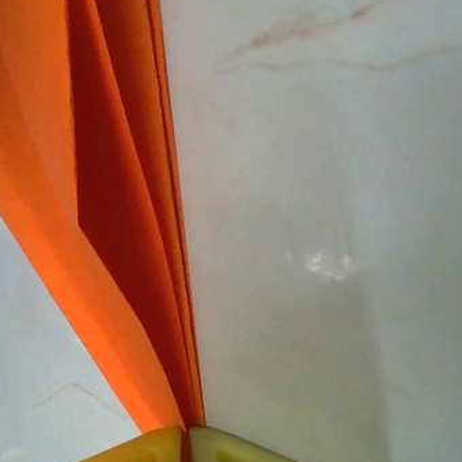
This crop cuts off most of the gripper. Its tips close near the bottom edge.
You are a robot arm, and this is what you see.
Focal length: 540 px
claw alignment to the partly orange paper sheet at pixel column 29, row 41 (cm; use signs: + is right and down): [-3, -7]
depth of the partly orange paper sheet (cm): 8
